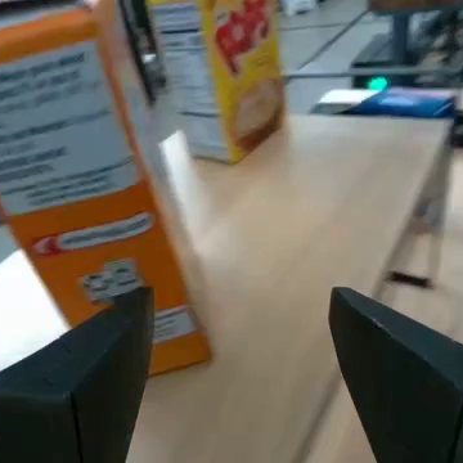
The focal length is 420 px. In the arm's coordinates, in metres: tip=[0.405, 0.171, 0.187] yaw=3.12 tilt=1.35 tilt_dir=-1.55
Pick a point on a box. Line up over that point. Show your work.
Box: at (216, 34)
Where the gripper would land: (273, 413)
Gap right in the image: about 0.003 m
Gap up in the image: about 0.174 m
Image right, in the arm's axes = (cos(yaw), sin(yaw)) = (cos(3.12), sin(3.12)) = (-1.000, 0.022)
Image up, in the arm's axes = (-sin(yaw), cos(yaw)) = (-0.022, -1.000)
Move = gap right * image right + gap up * image up = 0.003 * (-1.000, 0.022) + 0.174 * (-0.022, -1.000) = (-0.007, -0.174) m
New position = tip + move = (0.405, 0.171) + (-0.007, -0.174) = (0.398, -0.003) m
Distance to move = sqrt((-0.007)^2 + (-0.174)^2) = 0.174 m
Lined up before the move (within 0.02 m)? 0.174 >= 0.02, so no
